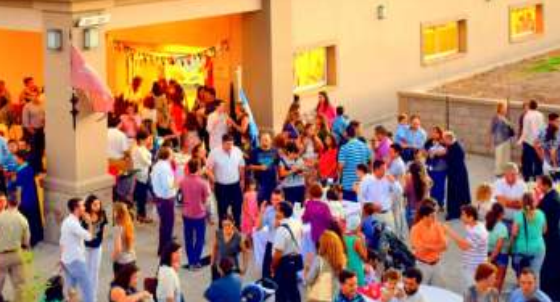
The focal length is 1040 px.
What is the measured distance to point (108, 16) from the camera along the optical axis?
16.5 meters

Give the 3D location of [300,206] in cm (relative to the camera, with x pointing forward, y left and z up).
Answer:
(1513, -28, -79)

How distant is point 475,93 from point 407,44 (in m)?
2.24

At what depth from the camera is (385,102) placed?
26180mm

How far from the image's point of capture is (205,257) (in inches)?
612

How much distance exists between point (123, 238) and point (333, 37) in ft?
42.8

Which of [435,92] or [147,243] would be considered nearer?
[147,243]

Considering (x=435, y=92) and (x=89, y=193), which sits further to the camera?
(x=435, y=92)

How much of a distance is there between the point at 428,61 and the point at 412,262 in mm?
15655

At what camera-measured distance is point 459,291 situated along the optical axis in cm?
1429

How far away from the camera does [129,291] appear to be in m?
10.7

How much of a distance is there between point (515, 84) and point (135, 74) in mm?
10392

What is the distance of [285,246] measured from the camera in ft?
40.8

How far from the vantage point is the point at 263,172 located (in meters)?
16.9

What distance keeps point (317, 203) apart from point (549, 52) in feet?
73.0

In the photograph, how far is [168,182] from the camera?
1514 cm

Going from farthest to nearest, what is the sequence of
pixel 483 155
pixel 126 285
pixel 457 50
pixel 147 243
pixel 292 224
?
pixel 457 50, pixel 483 155, pixel 147 243, pixel 292 224, pixel 126 285

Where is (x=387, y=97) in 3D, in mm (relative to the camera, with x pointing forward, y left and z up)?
(26209, -2633, 1348)

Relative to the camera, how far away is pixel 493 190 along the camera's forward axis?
1494 cm

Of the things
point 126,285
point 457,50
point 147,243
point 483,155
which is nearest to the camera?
point 126,285

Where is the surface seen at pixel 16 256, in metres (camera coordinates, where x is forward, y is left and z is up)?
(12.57, 3.21, -1.29)

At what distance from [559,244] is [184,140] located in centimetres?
733
